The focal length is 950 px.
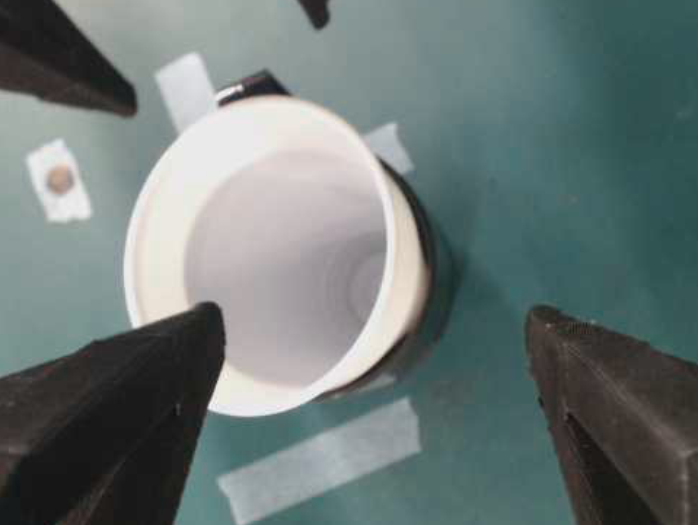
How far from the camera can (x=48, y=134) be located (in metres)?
0.343

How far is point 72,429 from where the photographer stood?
3.85 inches

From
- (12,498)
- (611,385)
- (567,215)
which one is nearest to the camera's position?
(12,498)

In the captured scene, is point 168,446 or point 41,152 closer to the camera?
point 168,446

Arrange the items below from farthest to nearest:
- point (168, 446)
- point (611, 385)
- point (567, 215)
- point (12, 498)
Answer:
point (567, 215), point (168, 446), point (611, 385), point (12, 498)

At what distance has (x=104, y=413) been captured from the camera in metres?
0.106

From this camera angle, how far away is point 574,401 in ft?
0.419

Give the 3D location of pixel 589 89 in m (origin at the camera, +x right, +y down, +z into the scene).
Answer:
(0.078, -0.056, 0.307)

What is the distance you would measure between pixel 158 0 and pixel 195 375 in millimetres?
231

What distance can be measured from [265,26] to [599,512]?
24.6 cm

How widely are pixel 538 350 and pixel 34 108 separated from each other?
25.3 cm

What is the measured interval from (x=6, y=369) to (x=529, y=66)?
0.684 ft

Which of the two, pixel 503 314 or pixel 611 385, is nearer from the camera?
pixel 611 385

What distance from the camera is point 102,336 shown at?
13.07 inches

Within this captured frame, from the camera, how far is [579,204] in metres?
0.304

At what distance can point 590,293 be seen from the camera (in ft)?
0.987

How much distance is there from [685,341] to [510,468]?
0.068 m

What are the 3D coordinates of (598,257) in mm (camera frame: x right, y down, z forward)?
(80, -2, 302)

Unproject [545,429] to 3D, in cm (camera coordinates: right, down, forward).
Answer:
(6.3, 5.3, 29.9)

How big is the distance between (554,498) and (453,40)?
15.3 centimetres

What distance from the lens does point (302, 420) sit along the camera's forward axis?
0.315m

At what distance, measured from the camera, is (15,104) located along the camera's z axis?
347mm

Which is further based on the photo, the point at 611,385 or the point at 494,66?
the point at 494,66
